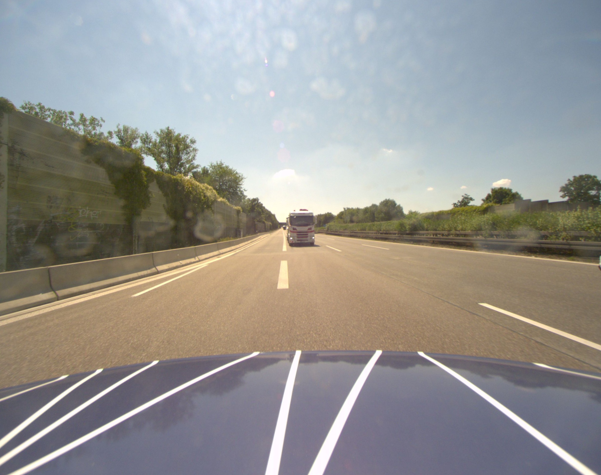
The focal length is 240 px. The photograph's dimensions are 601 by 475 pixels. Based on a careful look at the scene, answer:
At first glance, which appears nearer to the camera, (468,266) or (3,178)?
(3,178)

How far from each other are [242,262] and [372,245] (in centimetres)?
1280

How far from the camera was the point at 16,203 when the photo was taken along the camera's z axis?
255 inches

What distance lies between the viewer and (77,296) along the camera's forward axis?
20.6 feet

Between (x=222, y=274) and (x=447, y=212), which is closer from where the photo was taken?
(x=222, y=274)

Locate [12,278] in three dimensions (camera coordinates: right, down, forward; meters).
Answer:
(-7.36, 1.05, 6.04)

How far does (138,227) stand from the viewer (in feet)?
34.1

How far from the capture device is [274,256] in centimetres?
1511

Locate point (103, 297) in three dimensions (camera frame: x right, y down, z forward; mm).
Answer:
(-5467, 1646, 6571)

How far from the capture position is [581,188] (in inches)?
1216

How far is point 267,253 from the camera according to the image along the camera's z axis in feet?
58.1

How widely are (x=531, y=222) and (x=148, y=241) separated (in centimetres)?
1835

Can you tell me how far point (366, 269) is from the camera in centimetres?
937

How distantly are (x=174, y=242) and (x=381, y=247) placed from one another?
49.6 feet

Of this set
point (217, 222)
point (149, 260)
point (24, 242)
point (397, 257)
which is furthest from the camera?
point (217, 222)

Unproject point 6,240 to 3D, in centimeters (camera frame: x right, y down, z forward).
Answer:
(-791, 7, 632)

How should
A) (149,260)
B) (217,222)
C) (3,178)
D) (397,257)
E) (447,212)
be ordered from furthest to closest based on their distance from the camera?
(447,212), (217,222), (397,257), (149,260), (3,178)

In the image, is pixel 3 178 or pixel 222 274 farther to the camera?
pixel 222 274

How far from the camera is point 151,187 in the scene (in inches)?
450

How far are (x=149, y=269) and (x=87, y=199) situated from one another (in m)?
3.20

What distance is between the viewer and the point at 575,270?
21.1 ft

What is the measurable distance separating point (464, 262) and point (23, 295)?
1422 cm

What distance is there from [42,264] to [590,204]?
42722mm
